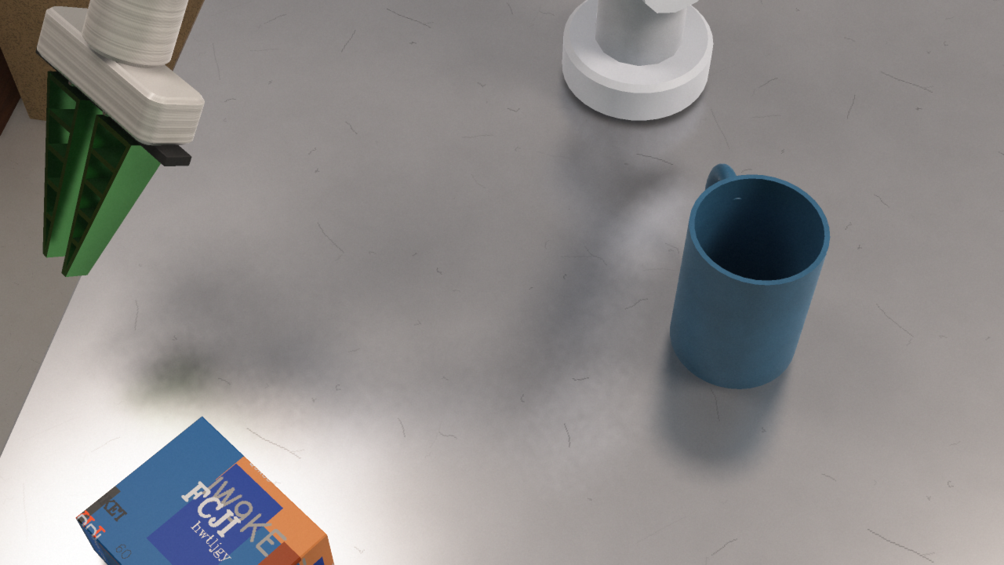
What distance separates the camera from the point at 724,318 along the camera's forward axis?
76.5 centimetres

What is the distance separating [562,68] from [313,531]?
1.336ft

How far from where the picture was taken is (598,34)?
3.064ft

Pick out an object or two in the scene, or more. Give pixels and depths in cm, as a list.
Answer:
- mug (736,310): 75.5 cm

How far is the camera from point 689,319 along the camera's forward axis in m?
0.793

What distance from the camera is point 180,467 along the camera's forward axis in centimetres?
74.1

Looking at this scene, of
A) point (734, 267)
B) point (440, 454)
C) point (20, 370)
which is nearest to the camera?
point (440, 454)

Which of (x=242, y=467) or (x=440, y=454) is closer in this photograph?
(x=242, y=467)

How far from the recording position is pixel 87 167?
730 millimetres

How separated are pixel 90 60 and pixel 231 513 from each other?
249 mm

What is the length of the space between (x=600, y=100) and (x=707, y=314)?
0.222m

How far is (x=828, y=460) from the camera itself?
79.1cm

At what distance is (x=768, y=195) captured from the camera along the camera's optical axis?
0.785 meters

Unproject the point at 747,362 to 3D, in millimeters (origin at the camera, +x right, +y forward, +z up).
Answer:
(143, 795, -47)

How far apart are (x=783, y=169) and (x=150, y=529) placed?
18.60 inches

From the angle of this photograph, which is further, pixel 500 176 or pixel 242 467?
pixel 500 176

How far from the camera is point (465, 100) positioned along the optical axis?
3.138 feet

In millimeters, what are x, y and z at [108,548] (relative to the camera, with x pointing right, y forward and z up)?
(-205, 713, -139)
